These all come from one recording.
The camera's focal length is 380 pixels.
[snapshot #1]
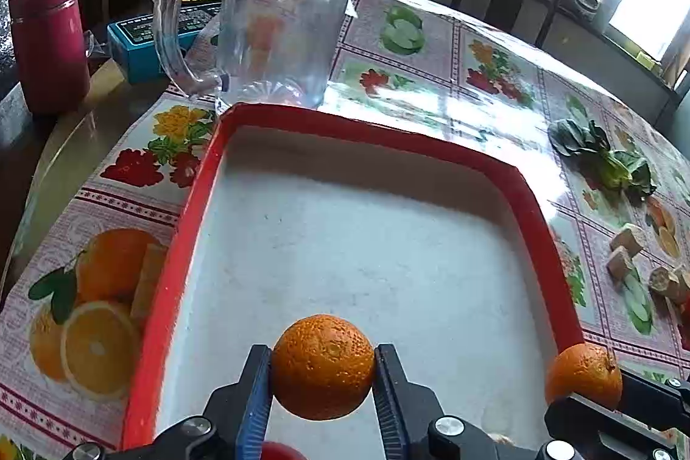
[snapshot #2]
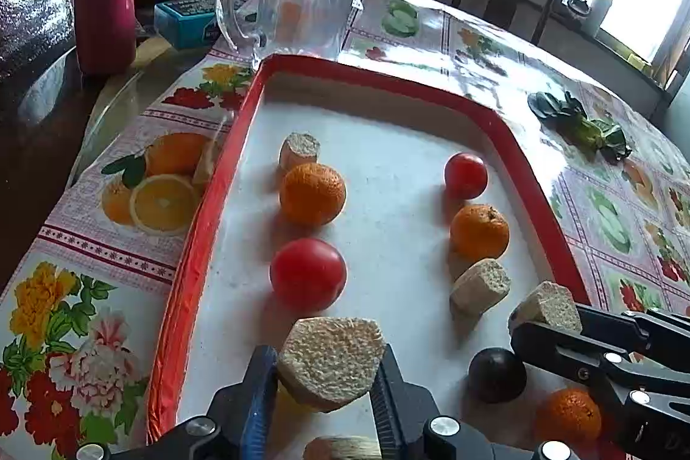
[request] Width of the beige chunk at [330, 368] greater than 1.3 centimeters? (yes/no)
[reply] Yes.
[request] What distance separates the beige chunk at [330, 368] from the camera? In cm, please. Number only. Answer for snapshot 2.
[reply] 10.1
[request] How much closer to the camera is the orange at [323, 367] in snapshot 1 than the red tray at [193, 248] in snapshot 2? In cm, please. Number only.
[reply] 3.9
